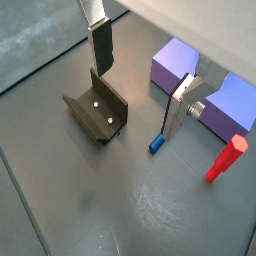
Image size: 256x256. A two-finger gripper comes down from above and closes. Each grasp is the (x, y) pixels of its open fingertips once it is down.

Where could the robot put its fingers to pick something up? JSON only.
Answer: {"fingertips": [[216, 143], [240, 169]]}

